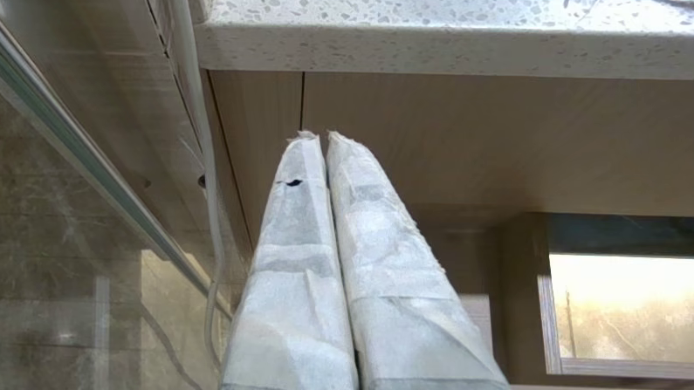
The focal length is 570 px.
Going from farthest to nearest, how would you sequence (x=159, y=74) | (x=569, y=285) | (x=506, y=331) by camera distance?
1. (x=569, y=285)
2. (x=506, y=331)
3. (x=159, y=74)

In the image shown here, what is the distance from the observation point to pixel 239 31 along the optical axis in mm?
259

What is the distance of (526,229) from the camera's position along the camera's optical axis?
753 mm

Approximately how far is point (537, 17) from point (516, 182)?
28.6 centimetres

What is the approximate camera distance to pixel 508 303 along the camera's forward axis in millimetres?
796

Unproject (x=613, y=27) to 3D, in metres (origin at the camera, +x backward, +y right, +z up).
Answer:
(-0.276, 0.119, 0.076)

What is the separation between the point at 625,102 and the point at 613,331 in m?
0.613

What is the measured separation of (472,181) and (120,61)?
0.368 metres

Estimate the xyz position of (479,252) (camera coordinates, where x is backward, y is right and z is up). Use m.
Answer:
(-0.837, 0.180, -0.082)

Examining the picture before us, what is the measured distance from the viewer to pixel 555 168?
50.7 cm

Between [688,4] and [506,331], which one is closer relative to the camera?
[688,4]

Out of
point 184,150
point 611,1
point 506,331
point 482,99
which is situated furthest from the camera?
point 506,331

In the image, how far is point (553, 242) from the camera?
0.907m

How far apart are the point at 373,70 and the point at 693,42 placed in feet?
0.477

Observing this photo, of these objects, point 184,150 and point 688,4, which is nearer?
point 688,4

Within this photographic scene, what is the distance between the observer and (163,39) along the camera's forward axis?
9.15 inches

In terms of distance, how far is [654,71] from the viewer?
0.299 metres

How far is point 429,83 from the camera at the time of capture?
0.345 metres

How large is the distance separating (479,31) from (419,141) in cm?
17.5

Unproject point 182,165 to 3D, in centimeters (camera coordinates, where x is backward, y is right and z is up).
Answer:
(-34.5, -10.4, 1.8)

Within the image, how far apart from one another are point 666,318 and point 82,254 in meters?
0.954

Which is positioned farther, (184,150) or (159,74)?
(184,150)

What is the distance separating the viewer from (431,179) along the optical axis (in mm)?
529
